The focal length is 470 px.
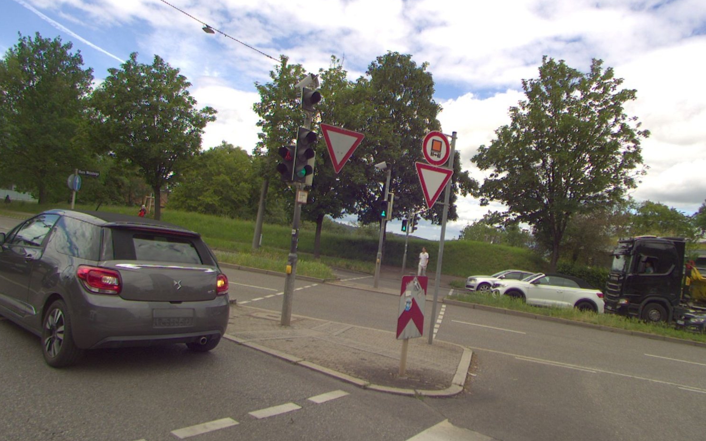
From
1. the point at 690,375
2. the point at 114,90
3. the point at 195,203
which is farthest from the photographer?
the point at 195,203

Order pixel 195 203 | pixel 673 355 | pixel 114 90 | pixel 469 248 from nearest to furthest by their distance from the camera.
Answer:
pixel 673 355
pixel 114 90
pixel 469 248
pixel 195 203

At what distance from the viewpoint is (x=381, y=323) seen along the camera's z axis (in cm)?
1020

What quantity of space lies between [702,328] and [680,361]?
20.5ft

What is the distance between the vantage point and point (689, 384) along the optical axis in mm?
8476

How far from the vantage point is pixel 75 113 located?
3994 centimetres

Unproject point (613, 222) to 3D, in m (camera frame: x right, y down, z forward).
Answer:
(17.23, 0.11, 29.50)

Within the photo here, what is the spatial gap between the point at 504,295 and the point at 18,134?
115 ft

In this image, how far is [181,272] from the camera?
470cm

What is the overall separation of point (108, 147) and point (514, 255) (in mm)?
26324

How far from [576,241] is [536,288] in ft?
43.2

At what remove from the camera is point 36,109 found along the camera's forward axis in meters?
39.6

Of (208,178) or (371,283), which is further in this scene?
(208,178)

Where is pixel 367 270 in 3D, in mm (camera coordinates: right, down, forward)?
(798, 2573, 24608)

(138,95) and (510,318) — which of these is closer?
(510,318)

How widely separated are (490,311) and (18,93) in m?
39.4

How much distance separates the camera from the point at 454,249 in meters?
33.1

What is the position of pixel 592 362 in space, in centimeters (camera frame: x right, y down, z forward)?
(503, 286, 927)

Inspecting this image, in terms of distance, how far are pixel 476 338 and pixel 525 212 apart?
14.5 metres

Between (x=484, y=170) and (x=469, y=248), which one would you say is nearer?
(x=484, y=170)

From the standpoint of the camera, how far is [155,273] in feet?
14.3

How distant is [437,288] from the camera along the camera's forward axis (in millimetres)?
21983

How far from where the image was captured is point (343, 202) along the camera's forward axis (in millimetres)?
26294
